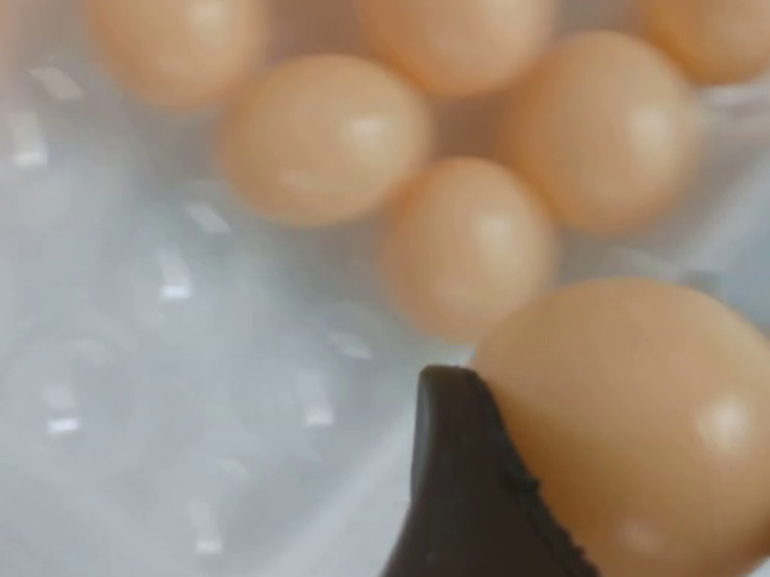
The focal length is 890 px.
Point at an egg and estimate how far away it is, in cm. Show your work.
Location: (326, 135)
Endpoints: (253, 209), (390, 72)
Span in pixels = sqrt((390 - 253)**2 + (209 - 72)**2) = 194 px
Real span ~ 4.7 cm
Distance = focal length * real span / span in pixels = 890 * 4.7 / 194 = 21.6 cm
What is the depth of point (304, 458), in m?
0.271
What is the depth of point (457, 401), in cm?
10.4
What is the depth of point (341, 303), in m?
0.258
